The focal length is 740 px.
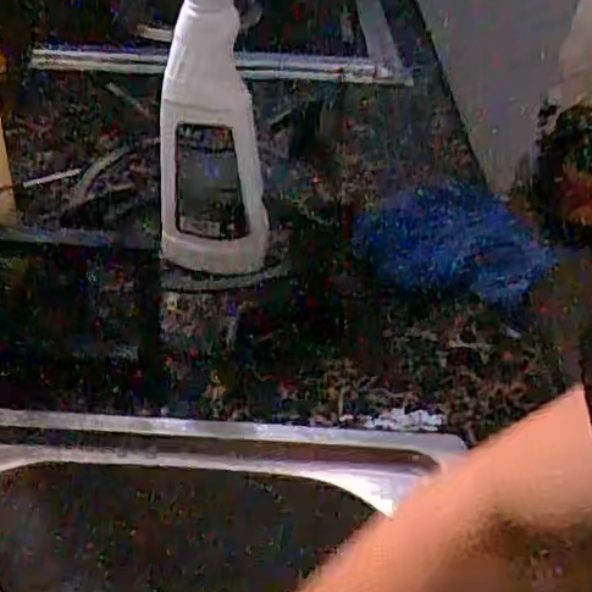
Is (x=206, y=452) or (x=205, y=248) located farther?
(x=205, y=248)

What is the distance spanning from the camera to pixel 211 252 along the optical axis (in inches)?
23.37

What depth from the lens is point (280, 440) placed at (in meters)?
0.494

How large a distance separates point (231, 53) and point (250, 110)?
0.045 meters

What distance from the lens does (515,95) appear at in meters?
0.490

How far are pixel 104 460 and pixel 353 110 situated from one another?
293 millimetres

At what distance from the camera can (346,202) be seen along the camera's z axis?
1.866 ft

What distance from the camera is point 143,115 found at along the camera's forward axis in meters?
0.665

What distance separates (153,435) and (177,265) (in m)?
0.164

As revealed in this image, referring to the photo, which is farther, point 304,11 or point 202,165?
point 202,165

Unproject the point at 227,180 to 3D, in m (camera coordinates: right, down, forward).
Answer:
(-0.052, -0.087, 0.556)

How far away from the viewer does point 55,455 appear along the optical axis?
0.474 m

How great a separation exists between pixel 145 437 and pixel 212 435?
4.5cm

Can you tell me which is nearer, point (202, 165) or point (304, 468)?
point (304, 468)

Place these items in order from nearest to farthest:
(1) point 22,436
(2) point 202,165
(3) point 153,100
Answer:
(1) point 22,436, (2) point 202,165, (3) point 153,100

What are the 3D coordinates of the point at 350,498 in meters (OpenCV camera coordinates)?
(0.035, 0.132, 0.488)

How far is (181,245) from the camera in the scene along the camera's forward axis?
59.2 centimetres

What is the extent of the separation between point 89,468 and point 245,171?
0.789 ft

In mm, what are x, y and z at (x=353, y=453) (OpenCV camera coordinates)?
(37, 104, 493)

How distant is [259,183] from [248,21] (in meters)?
0.121

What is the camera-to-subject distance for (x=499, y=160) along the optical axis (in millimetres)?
532

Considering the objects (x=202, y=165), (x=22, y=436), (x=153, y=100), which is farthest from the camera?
(x=153, y=100)

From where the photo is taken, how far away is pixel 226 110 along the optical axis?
1.707 ft
